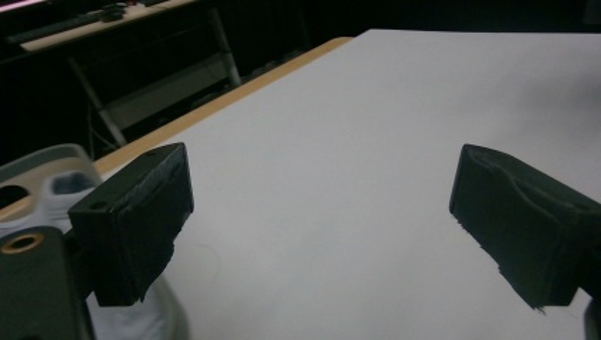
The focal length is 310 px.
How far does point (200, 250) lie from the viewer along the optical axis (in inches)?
10.25

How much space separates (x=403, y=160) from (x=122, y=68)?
162.9cm

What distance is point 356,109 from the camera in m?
0.404

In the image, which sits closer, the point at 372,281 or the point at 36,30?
the point at 372,281

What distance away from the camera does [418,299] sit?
0.193m

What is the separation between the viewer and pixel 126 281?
0.067 meters

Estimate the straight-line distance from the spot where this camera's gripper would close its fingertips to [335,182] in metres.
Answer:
0.187

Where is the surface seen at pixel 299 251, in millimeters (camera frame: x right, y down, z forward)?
(-1, 63, 240)

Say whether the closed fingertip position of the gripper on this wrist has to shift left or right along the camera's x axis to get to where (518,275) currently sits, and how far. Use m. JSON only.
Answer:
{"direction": "right", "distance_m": 0.042}

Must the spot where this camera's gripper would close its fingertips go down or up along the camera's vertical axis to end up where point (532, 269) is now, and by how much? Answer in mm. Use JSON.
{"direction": "down", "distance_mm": 20}

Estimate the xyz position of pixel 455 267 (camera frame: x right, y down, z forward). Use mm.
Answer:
(104, 65, 205)

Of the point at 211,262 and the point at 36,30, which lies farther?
the point at 36,30

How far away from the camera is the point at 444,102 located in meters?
0.377

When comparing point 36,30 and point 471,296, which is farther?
point 36,30

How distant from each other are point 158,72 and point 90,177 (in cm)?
162.9

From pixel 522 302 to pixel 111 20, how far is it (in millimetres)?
1431

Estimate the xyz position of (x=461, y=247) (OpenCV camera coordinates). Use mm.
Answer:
(114, 55, 217)

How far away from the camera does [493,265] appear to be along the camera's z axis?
20.1 centimetres

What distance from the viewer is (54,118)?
4.525 ft

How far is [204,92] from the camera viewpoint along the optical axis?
1.911 metres

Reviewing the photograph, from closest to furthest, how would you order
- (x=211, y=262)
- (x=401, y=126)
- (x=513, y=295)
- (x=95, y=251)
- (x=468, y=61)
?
(x=95, y=251) < (x=513, y=295) < (x=211, y=262) < (x=401, y=126) < (x=468, y=61)

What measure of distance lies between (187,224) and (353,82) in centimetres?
32.5

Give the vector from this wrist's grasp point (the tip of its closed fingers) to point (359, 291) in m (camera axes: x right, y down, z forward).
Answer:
(0.029, 0.079, 0.093)

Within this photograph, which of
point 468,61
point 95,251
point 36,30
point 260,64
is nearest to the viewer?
point 95,251

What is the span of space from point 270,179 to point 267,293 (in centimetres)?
13.1

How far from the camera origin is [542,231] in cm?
6.5

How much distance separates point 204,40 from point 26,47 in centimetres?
89.5
